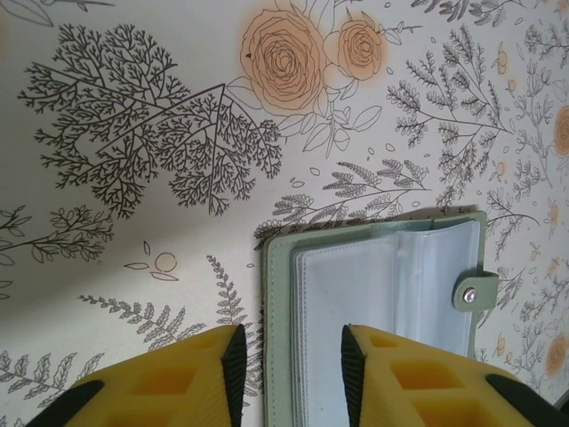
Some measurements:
(1) How much further from the camera does the spot at pixel (519, 150) appear to be than the spot at pixel (158, 301)?
Solution: 11.7 cm
(2) What is the true 3D distance from the card holder near (383, 285) to the spot at pixel (305, 378)?
Solution: 5.6 cm
(3) Can you measure the spot at pixel (158, 301) to the spot at pixel (508, 212)?
Solution: 23.7 cm
(4) What's the camera's distance to the spot at pixel (508, 212)?
Solution: 24.3 cm
